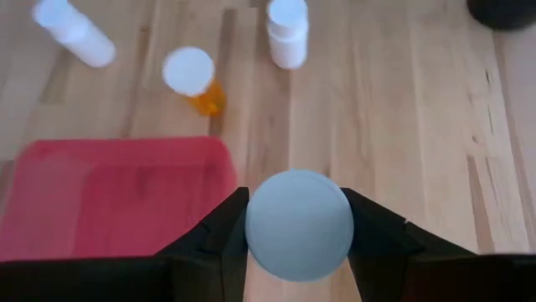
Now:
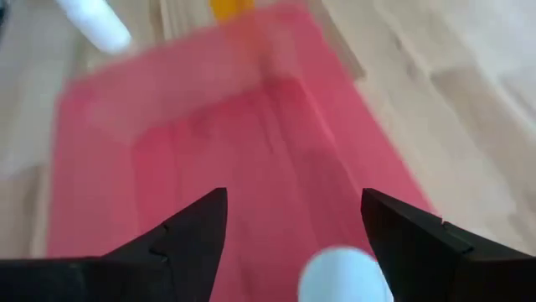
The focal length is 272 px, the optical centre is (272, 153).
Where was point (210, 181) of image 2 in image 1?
[132, 237]
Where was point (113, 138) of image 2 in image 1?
[65, 180]
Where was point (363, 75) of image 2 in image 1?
hidden
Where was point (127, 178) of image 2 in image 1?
[73, 207]
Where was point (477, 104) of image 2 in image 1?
hidden
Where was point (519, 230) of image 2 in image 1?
out of view
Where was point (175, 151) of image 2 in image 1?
[116, 197]
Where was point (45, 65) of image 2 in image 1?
[36, 47]
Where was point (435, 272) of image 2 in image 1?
on the gripper
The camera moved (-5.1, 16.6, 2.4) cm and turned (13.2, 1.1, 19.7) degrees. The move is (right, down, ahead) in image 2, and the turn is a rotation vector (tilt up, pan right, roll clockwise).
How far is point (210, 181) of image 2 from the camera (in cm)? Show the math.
In image 1: (132, 237)
Lens distortion: small
With the camera's turn undone = (132, 237) rotated by (-13.2, -1.1, -19.7) degrees = (160, 364)
Parallax in y = 364 - 181 = 183 px
Pixels from centre = 364 - 153 = 211 px
Depth = (focal length * move down - pixels from centre * move ahead) / parallax = (272 * 16.6 - 211 * 2.4) / 183 = (4515.2 - 506.4) / 183 = 4008.8 / 183 = 21.9 cm
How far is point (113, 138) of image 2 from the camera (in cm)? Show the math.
In image 1: (65, 180)
Lens distortion: small
With the camera's turn undone = (65, 180) rotated by (-13.2, -1.1, -19.7) degrees = (73, 324)
Parallax in y = 324 - 138 = 186 px
Pixels from centre = 324 - 153 = 171 px
Depth = (focal length * move down - pixels from centre * move ahead) / parallax = (272 * 16.6 - 171 * 2.4) / 186 = (4515.2 - 410.4) / 186 = 4104.8 / 186 = 22.1 cm
